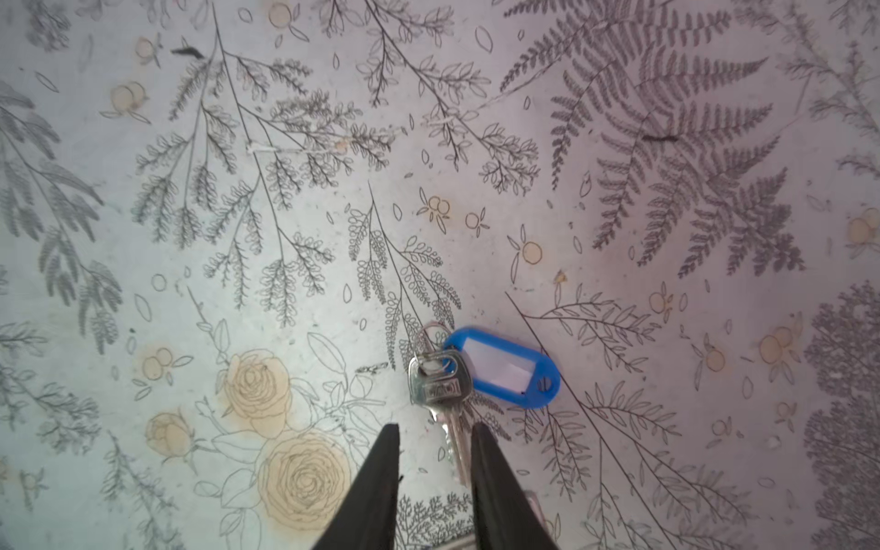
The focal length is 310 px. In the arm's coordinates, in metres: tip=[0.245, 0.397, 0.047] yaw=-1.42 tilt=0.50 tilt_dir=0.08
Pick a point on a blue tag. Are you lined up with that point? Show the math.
Blue tag: at (500, 389)
Going straight down, the gripper lands at: (429, 405)
Offset right in the image ≈ 0.028 m
Offset up in the image ≈ 0.006 m
Image right, in the arm's axes = (cos(yaw), sin(yaw)) = (cos(-1.42), sin(-1.42)) = (0.150, -0.989)
Image up, in the arm's axes = (-sin(yaw), cos(yaw)) = (0.989, 0.150)
Move = offset right × image right + offset up × image up = 0.028 × (0.150, -0.989) + 0.006 × (0.989, 0.150) = (0.010, -0.027) m
New position = tip + move = (0.245, 0.397) + (0.010, -0.027) = (0.255, 0.370) m
Length of the move = √(0.010² + (-0.027)²) = 0.029 m
Lined up (within 0.02 m)? 0.029 ≥ 0.02, so no
